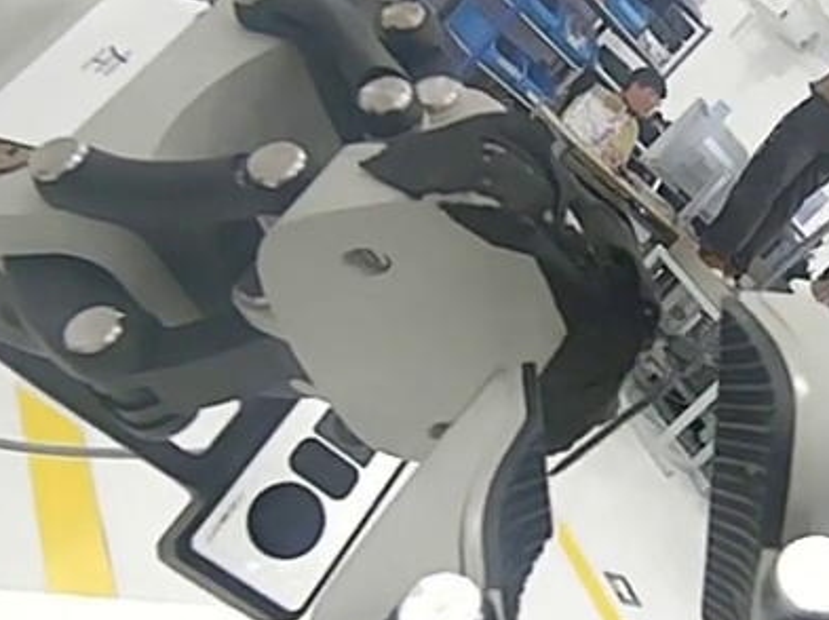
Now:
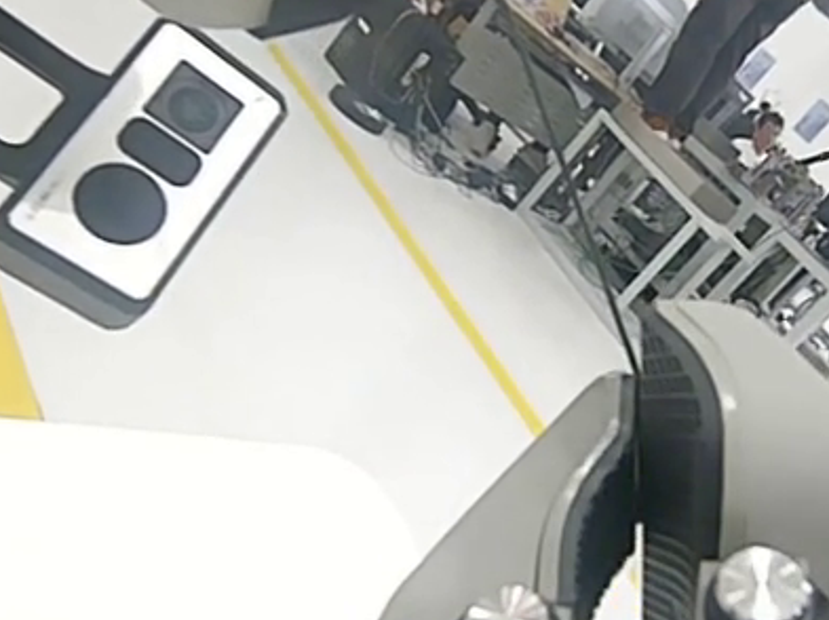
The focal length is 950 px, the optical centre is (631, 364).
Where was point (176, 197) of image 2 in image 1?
[333, 509]
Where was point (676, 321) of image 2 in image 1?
moved
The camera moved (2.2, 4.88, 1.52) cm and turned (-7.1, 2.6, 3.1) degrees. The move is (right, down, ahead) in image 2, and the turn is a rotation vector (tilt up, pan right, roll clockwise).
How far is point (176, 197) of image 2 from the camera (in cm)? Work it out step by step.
In image 1: (333, 509)
Lens distortion: small
Without the rotation = (333, 509) rotated by (7.1, -2.6, -3.1) degrees = (294, 409)
Parallax in y = 409 - 197 = 212 px
Pixels from centre = 409 - 364 = 45 px
Depth = (focal length * move down - pixels from centre * move ahead) / parallax = (950 * 4.88 - 45 * 1.52) / 212 = (4636 - 68.4) / 212 = 4567.6 / 212 = 21.5 cm
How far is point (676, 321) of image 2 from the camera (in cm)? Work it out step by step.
In image 1: it moved, so can't triangulate
Depth ≈ 12.0 cm
